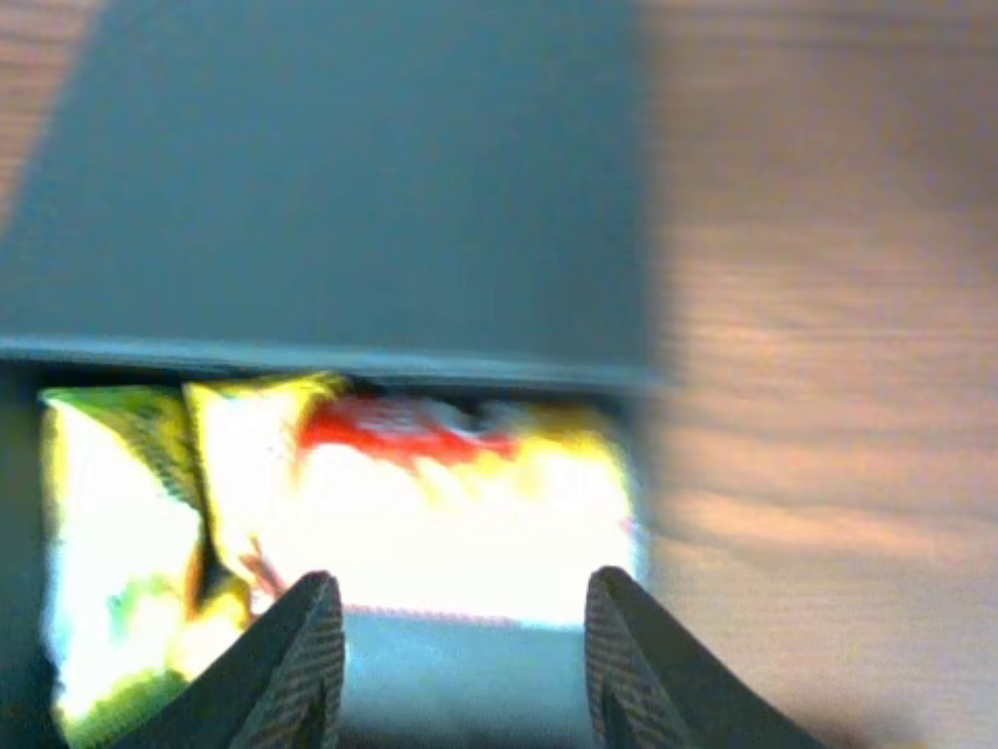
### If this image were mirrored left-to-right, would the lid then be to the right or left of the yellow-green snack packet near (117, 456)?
left

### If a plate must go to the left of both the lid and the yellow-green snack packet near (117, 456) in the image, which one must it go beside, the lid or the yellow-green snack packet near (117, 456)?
the yellow-green snack packet

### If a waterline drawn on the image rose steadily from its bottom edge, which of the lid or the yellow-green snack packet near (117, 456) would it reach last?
the lid

